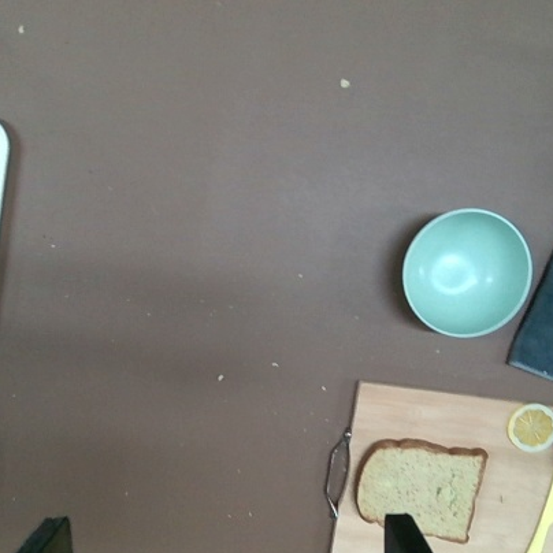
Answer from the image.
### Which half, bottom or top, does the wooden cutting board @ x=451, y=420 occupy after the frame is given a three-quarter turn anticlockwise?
bottom

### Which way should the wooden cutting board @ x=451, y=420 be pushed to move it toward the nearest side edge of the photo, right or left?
right

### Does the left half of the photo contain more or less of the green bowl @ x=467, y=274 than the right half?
less

